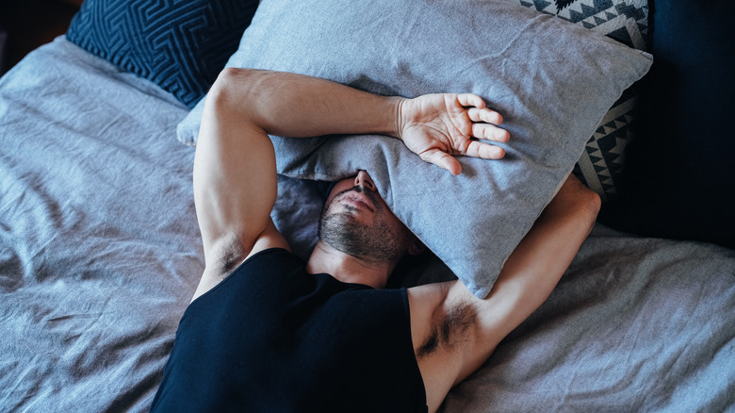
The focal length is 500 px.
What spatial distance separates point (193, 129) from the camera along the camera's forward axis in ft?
3.88

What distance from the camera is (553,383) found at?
36.6 inches

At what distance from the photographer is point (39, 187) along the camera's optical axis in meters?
1.22

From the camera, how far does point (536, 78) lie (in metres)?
0.90

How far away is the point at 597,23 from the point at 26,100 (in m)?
1.48

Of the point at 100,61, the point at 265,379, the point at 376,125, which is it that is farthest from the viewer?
the point at 100,61

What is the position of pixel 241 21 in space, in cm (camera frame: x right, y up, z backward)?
(-33, 49, -133)

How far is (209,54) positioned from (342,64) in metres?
0.50

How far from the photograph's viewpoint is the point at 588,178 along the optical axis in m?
1.09

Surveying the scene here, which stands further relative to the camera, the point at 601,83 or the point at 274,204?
the point at 274,204

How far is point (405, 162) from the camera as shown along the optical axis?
98cm

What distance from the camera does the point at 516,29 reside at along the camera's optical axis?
3.06ft

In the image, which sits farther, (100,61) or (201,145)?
(100,61)

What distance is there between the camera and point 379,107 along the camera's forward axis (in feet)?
3.34

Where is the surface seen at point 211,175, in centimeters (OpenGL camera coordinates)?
(-32, 6, -103)

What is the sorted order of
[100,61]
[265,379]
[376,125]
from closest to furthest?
[265,379], [376,125], [100,61]

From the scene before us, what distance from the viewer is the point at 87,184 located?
1213 mm

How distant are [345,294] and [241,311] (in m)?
0.20

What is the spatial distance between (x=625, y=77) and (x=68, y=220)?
1203 mm

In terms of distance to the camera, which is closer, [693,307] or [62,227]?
[693,307]

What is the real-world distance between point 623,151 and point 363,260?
59 cm

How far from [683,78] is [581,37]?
0.65ft

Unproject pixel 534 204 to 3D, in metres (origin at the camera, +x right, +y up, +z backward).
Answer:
(0.30, 0.00, -0.91)
